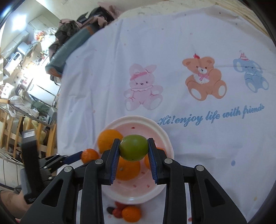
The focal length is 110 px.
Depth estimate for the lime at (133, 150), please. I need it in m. 0.099 m.
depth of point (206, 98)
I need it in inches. 7.2 in.
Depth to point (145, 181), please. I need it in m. 0.185 m.
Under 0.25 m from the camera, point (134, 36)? No.
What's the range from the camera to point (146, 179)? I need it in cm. 18.8 cm.
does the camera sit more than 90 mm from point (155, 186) Yes.
